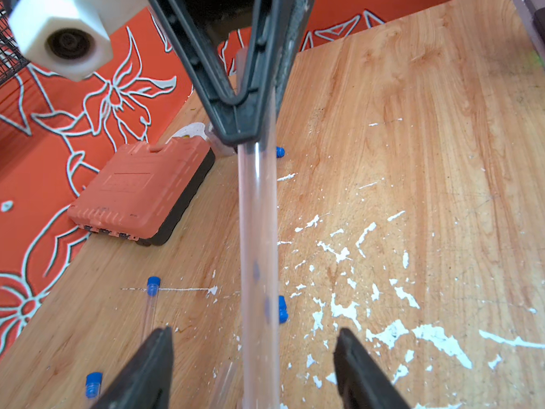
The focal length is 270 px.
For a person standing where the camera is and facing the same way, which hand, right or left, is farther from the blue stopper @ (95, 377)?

Right

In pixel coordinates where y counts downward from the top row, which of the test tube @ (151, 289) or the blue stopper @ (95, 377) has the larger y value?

The blue stopper

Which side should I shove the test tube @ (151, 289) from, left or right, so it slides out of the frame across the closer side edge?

Right

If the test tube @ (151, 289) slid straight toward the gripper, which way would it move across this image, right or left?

Right

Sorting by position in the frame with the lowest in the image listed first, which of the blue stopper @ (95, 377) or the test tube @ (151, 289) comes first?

The blue stopper

